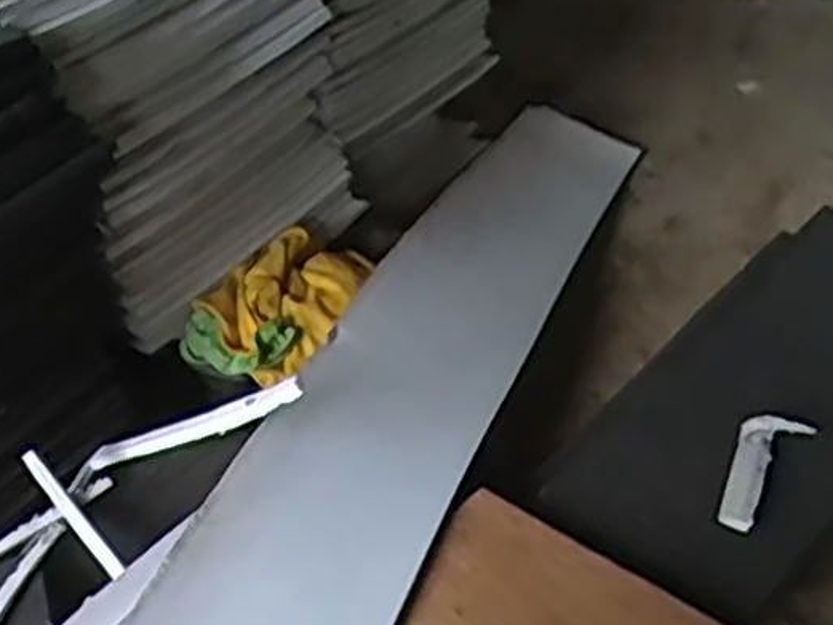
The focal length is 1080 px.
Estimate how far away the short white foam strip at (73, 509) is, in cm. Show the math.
Opposite edges: (24, 452), (118, 577)
Real span ≈ 12.4 cm
Apparent span = sqrt((118 - 24)^2 + (577 - 452)^2) = 156 px
Depth = focal length * real span / apparent span = 1080 * 12.4 / 156 = 85.8 cm
